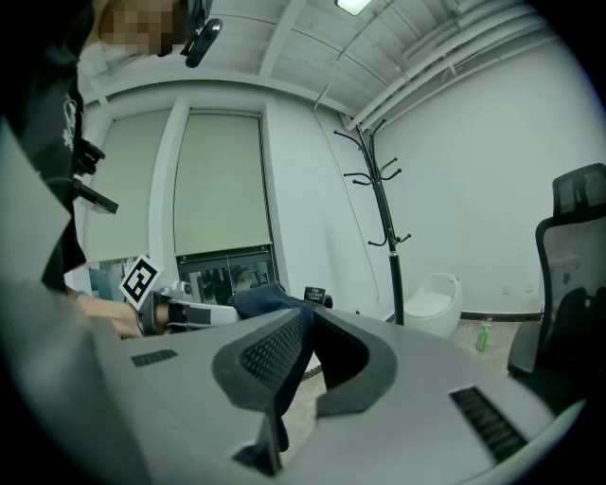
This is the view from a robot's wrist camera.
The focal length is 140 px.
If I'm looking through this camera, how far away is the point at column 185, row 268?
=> 903 millimeters
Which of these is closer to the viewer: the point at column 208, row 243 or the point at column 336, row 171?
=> The point at column 208, row 243
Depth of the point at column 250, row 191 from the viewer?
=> 1153 millimeters
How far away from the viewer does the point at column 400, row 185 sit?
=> 1554 millimeters
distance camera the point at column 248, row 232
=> 1116 millimeters
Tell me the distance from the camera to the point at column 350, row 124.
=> 1492 millimeters
